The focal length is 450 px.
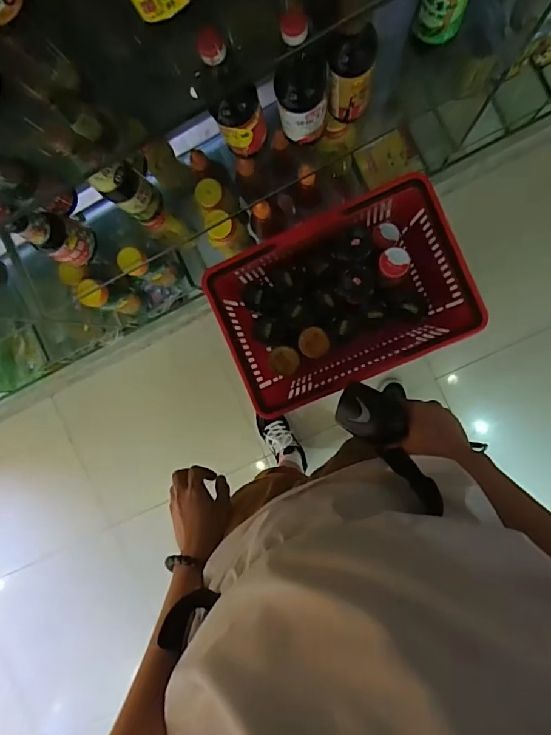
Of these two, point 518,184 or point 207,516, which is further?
point 518,184

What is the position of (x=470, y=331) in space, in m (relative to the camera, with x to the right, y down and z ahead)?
(0.372, -0.068, 0.862)

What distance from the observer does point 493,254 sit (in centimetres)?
183.6

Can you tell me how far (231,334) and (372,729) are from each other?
0.765m

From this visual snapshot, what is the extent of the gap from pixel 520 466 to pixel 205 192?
5.764 ft

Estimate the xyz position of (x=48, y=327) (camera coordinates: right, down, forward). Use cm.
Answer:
(-65.2, -11.4, 129.6)

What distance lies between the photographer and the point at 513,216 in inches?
68.65

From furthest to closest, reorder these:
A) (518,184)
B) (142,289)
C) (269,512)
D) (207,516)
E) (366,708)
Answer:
(518,184) > (142,289) > (207,516) > (269,512) > (366,708)

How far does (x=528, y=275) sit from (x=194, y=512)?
1710mm

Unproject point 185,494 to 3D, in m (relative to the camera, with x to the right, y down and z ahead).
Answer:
(-0.128, 0.180, 0.642)

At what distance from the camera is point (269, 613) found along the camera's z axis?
33.4 centimetres

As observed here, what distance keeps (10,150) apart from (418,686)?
0.728 meters

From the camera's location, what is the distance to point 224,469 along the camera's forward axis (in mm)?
1557

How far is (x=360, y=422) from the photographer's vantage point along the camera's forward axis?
0.605 metres

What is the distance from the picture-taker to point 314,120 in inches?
25.72

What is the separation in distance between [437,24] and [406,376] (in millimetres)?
1007

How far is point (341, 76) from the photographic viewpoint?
602 millimetres

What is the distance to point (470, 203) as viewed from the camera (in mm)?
1794

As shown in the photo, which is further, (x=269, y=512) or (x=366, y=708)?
(x=269, y=512)

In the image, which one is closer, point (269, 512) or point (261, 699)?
point (261, 699)

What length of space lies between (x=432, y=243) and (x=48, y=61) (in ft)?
2.292

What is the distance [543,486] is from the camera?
185.3 centimetres

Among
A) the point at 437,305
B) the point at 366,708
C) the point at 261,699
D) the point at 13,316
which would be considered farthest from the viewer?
the point at 13,316
